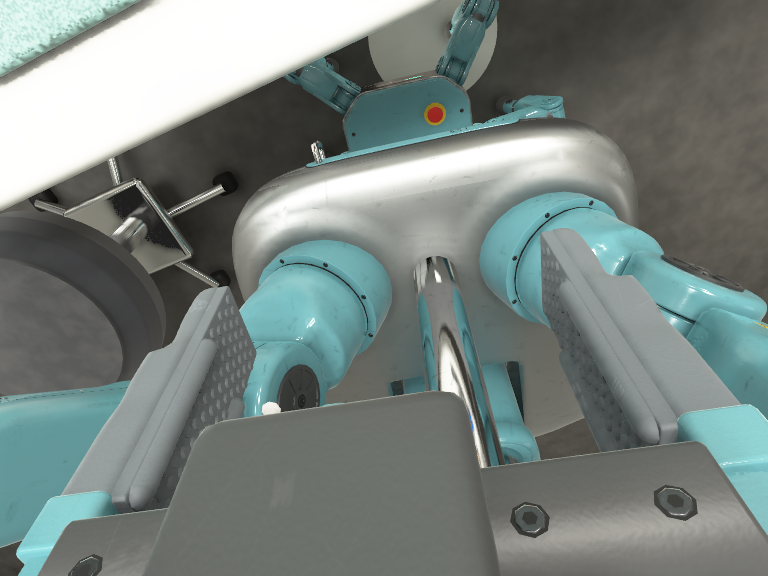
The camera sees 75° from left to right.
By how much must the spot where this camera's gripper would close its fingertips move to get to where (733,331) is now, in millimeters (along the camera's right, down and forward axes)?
(228, 26, 170)

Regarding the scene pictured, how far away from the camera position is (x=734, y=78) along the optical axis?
130.2 cm

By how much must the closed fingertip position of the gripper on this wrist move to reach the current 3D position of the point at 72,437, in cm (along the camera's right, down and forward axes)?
(-18.1, 8.3, 13.0)

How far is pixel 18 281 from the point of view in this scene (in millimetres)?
916

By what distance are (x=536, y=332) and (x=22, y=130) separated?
0.70m

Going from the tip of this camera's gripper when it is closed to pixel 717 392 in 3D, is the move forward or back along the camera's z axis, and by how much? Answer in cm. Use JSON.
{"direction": "back", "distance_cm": 7.2}

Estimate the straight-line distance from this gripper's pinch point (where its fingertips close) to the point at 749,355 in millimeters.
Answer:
270

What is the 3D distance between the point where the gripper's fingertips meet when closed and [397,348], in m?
0.51

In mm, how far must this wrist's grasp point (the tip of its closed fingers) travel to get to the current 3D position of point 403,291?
456

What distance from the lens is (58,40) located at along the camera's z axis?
553 millimetres

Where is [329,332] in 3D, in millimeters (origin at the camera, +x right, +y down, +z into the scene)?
(-55, 45, 504)

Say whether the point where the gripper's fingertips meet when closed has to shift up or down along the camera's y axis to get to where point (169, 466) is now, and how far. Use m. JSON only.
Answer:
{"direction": "down", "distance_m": 0.036}

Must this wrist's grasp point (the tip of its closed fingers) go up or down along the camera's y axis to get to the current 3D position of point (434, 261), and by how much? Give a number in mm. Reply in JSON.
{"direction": "up", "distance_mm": 33}

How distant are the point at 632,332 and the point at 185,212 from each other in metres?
1.55

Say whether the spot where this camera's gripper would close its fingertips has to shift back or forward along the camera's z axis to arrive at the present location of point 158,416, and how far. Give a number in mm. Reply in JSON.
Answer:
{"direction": "back", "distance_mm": 49}

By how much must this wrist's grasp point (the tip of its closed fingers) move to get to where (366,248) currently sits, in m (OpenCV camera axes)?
(-0.022, -0.049, 0.423)

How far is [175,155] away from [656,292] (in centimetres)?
133.4

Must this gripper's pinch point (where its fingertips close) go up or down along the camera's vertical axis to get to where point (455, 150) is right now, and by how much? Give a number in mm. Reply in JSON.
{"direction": "up", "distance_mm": 151}

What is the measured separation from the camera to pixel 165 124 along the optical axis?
62.7cm

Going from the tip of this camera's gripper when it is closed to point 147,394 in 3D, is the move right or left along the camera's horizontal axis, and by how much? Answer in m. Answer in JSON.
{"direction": "left", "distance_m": 0.056}
